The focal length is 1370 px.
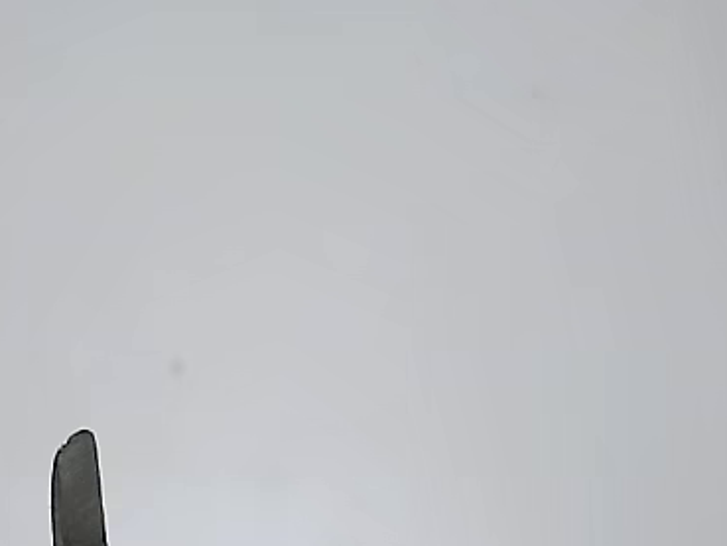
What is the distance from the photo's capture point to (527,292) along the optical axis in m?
0.325

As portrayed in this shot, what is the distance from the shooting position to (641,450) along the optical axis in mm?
307

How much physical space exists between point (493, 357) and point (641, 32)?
0.112 meters

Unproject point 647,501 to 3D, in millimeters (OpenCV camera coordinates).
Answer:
(65, 52, 302)

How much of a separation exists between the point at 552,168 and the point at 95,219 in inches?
4.52

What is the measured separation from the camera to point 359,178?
1.103 feet

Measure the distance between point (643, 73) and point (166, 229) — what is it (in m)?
0.136

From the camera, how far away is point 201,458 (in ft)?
0.979

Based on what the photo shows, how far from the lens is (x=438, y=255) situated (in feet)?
1.075

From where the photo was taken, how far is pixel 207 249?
1.061 ft

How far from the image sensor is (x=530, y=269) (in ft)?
1.076

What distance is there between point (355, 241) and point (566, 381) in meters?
0.060

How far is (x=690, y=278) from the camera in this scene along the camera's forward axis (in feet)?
1.084

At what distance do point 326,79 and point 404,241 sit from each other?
5.1 centimetres

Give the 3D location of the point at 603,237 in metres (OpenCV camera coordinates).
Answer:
(0.060, -0.009, 0.334)

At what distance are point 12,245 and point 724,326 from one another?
6.87 inches

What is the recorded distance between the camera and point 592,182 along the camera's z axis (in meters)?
0.341

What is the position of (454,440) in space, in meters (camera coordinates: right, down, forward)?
(0.020, 0.038, 0.305)
